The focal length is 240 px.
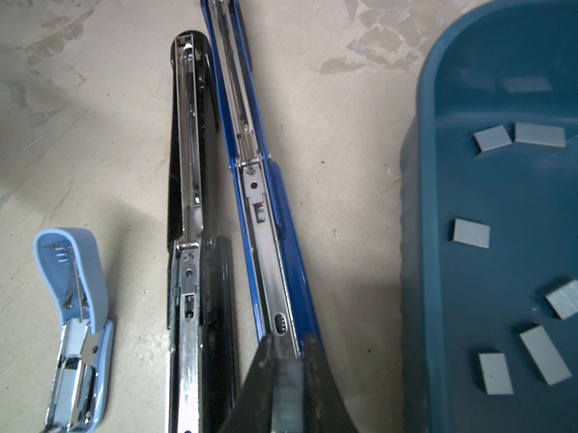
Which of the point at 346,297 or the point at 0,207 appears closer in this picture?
the point at 346,297

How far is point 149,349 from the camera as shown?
0.15 metres

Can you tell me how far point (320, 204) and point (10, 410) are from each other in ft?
0.75

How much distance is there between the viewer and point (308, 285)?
0.15 m

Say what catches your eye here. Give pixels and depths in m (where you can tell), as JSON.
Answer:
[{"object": "blue stapler", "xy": [271, 254], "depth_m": 0.130}, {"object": "teal bin", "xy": [418, 240]}]

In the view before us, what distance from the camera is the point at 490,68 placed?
0.13 metres

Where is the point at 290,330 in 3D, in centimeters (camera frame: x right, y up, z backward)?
(0.1, -5.2, -12.0)

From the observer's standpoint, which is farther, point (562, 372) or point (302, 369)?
point (562, 372)

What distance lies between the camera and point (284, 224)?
5.84 inches

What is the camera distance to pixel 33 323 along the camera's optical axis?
0.537ft

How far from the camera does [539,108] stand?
149 millimetres

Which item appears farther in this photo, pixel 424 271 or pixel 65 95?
pixel 65 95

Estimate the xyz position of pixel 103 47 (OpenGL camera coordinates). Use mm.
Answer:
(-163, 140, -212)

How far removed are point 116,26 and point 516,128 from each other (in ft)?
1.05

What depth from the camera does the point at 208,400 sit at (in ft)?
0.40

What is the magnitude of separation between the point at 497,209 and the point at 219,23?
21.2 centimetres

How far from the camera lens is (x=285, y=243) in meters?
0.14

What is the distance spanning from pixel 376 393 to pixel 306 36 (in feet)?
0.77
